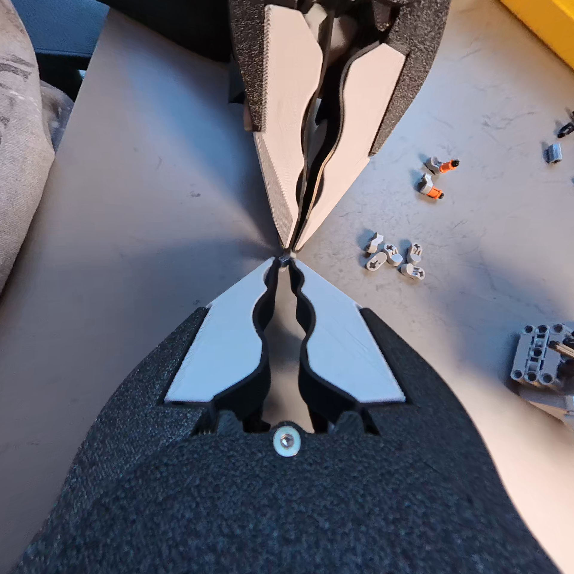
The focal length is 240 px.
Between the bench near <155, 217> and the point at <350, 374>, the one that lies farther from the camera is the bench near <155, 217>.
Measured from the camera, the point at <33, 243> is 14.2 centimeters away.
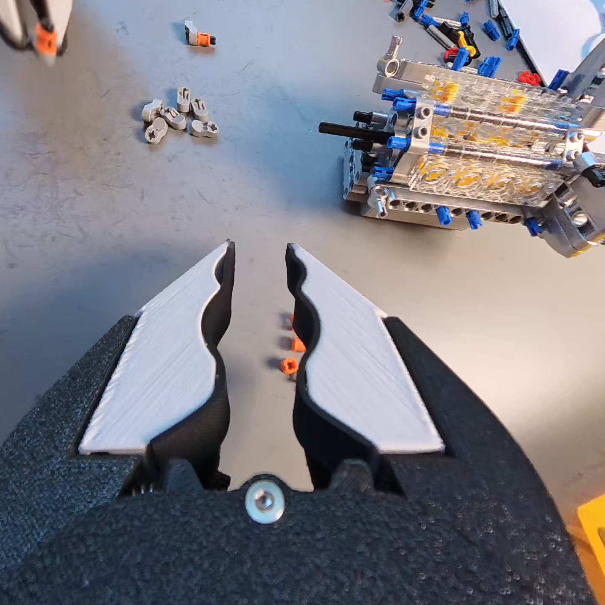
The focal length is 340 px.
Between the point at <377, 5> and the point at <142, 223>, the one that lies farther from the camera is the point at <377, 5>.
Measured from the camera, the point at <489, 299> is 21.5 centimeters away.
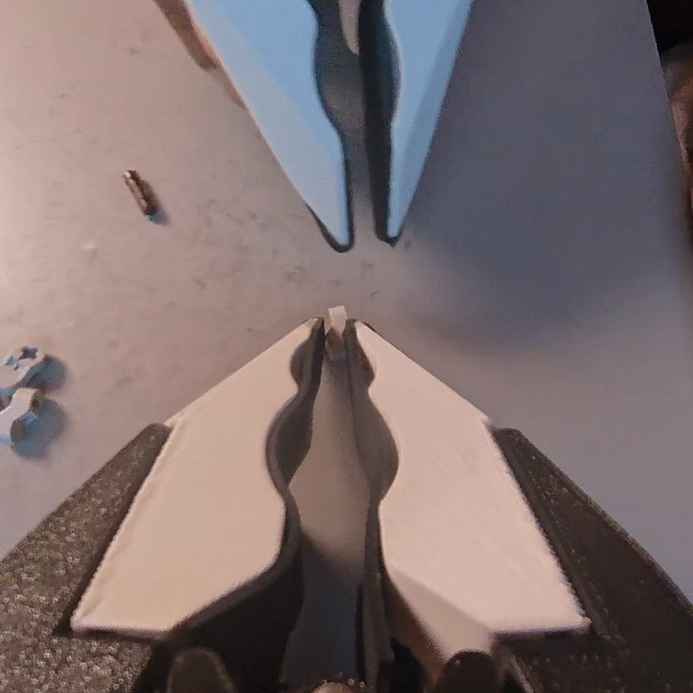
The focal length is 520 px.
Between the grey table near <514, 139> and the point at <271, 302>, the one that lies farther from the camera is the grey table near <514, 139>.
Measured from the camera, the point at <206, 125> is 17.8 centimeters away.
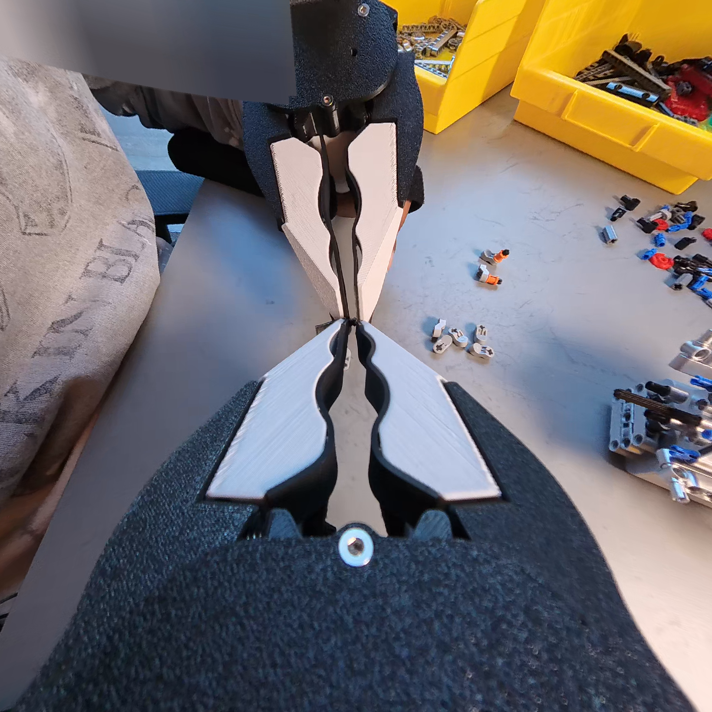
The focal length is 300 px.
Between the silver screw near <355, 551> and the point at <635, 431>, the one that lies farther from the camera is the point at <635, 431>.
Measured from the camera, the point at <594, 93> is 27.6 centimeters away.
